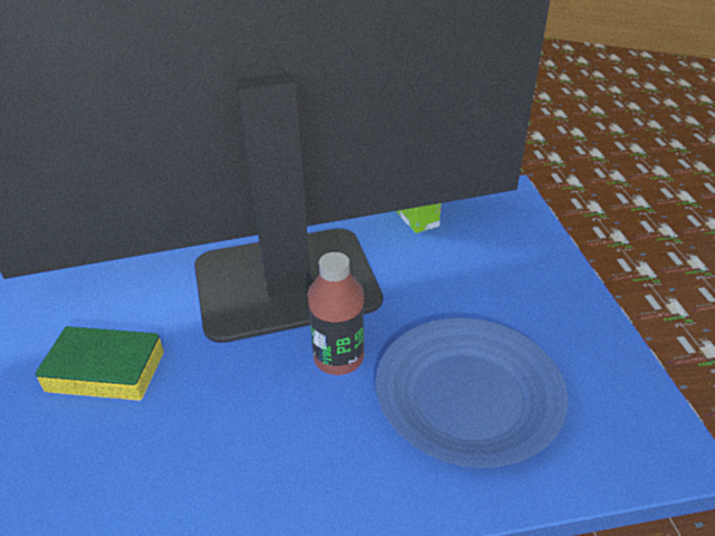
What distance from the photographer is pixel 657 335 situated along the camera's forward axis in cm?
188.9

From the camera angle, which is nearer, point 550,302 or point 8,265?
point 8,265

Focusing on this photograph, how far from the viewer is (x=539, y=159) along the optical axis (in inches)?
104.59

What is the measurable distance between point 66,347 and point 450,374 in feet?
1.375

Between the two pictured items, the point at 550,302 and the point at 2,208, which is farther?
the point at 550,302

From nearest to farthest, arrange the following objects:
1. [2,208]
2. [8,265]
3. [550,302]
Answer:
[2,208] → [8,265] → [550,302]

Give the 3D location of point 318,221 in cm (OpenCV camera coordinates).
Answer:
(-4.6, -5.6, 77.3)

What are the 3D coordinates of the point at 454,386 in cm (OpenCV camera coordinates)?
(10.3, 12.7, 68.8)

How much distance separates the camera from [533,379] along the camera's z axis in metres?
0.685

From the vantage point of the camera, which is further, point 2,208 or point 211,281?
point 211,281

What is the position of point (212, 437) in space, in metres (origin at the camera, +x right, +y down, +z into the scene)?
(-0.145, 0.170, 0.648)

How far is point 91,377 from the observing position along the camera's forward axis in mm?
669

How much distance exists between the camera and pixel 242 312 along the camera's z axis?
77.1 cm

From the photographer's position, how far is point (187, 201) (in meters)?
0.707

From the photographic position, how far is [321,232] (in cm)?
88.9

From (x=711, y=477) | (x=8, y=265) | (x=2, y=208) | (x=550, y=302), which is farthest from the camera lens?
(x=550, y=302)

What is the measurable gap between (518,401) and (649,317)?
4.790ft

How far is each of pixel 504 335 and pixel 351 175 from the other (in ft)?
0.825

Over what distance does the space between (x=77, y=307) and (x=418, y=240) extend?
1.469 ft

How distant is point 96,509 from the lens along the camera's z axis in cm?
58.9

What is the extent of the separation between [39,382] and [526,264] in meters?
0.596

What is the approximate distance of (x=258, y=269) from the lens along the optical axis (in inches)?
32.70

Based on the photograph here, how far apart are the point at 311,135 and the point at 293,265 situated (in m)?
0.160
